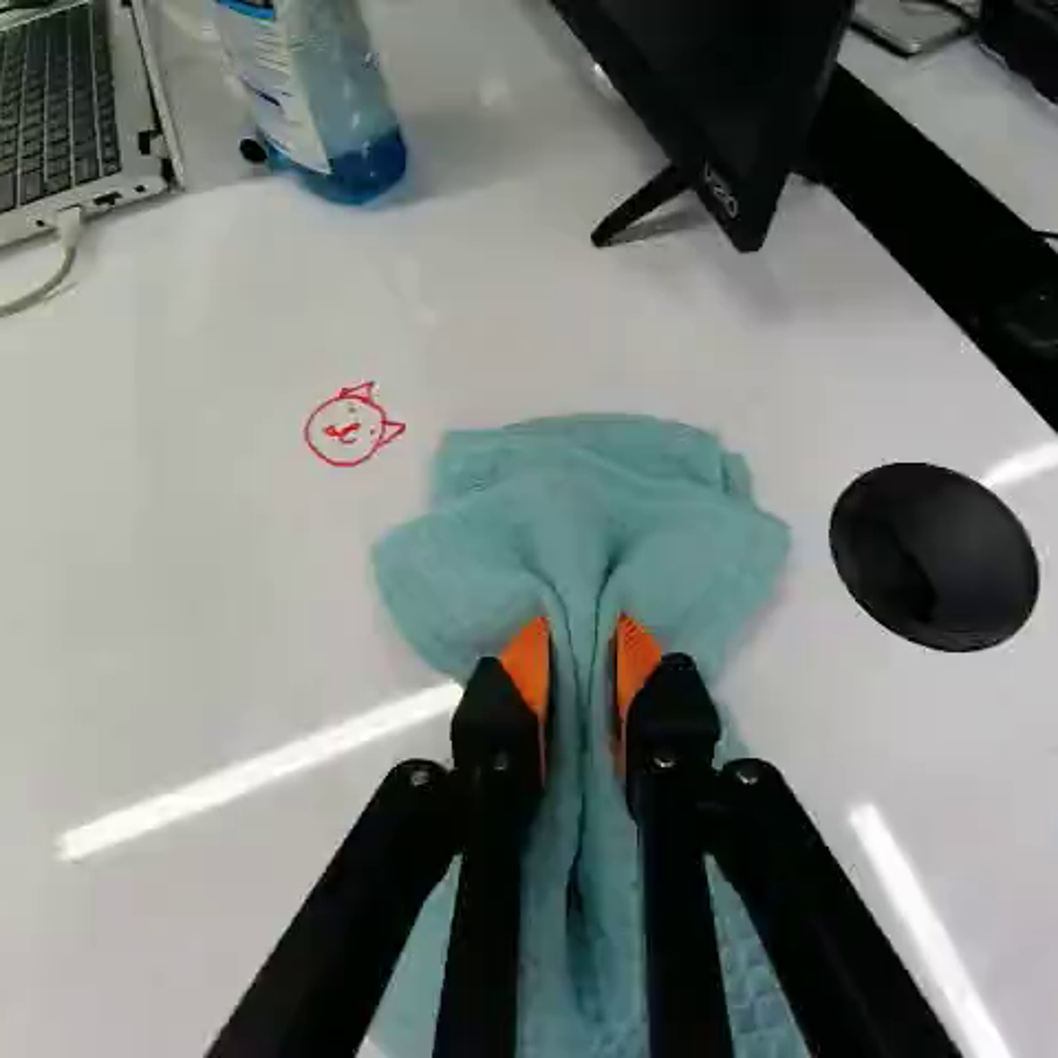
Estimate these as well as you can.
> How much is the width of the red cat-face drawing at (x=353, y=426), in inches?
1.6 inches
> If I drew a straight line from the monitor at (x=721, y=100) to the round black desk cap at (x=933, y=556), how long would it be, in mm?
219 millimetres
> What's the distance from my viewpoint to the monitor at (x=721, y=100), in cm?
22.5 centimetres
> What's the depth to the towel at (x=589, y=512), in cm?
22.1 centimetres
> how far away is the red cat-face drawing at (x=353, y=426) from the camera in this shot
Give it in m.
0.264 metres
